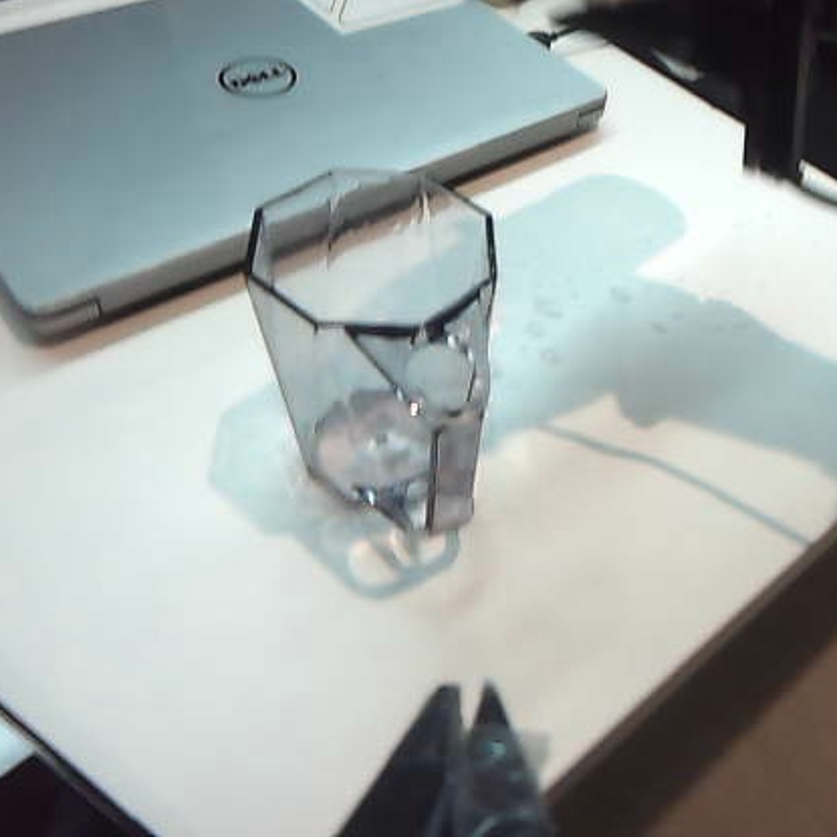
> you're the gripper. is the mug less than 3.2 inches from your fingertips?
nope
